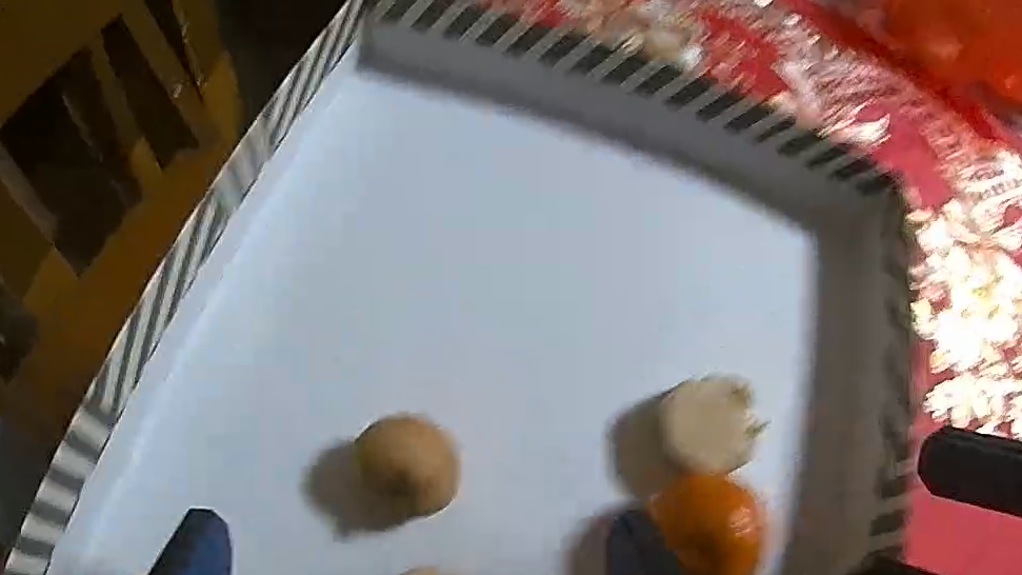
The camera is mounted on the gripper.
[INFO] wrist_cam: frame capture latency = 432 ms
Estimate the distance that separates the orange mandarin at (x=707, y=528) and the tan round fruit at (x=407, y=479).
7.8 centimeters.
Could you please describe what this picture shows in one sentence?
A gripper is held over a white tray with a striped rim that contains a few small roundish items, including a bright orange one, with a red patterned surface beside it.
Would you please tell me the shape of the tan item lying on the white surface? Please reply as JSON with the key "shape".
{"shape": "round"}
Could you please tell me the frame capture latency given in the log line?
The frame capture latency is 432 ms.
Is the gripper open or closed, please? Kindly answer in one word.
Open
Grasp planning: width of the tan round fruit at (x=407, y=479)?
2.9 centimeters.
